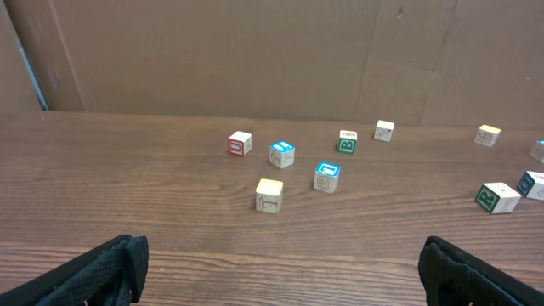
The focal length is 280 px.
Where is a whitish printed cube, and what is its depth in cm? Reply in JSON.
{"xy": [497, 198], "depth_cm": 35.7}
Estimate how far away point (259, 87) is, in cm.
60.9
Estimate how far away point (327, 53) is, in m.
0.56
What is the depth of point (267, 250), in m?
0.30
